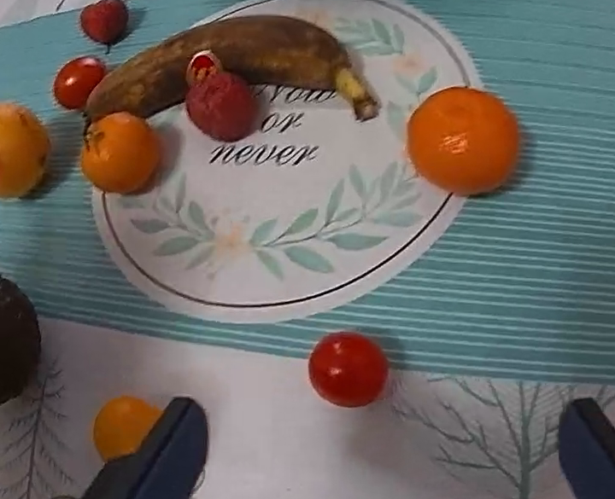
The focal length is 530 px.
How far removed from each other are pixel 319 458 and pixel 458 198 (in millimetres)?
121

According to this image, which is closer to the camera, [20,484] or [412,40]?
[20,484]

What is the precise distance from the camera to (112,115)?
0.241 metres

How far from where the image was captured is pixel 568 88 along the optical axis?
227 millimetres

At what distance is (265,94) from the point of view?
264 millimetres

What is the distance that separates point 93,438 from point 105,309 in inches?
2.54

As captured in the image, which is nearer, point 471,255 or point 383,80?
point 471,255

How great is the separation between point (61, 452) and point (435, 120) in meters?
0.219

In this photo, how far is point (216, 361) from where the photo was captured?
0.210 m

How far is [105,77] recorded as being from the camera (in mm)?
264

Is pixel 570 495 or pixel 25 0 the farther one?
pixel 25 0

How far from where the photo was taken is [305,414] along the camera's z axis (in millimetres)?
193

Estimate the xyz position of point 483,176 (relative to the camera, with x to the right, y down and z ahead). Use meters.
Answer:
(0.068, -0.028, 0.192)

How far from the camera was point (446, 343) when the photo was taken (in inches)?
7.57

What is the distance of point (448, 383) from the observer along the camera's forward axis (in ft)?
0.609

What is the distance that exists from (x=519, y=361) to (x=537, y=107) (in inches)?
4.85

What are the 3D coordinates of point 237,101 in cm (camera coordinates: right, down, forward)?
(-3.4, -6.9, 23.8)
